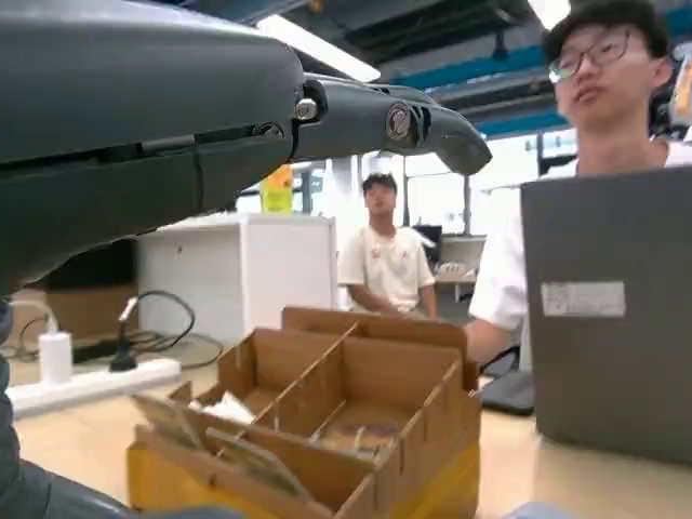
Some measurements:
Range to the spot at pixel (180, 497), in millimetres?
301 mm
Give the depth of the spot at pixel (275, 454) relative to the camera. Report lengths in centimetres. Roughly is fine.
28 cm
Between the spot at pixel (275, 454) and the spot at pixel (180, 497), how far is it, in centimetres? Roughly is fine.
8 cm
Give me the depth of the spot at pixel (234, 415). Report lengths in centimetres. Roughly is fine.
36 cm
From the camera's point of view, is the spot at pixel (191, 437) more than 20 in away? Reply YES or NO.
NO
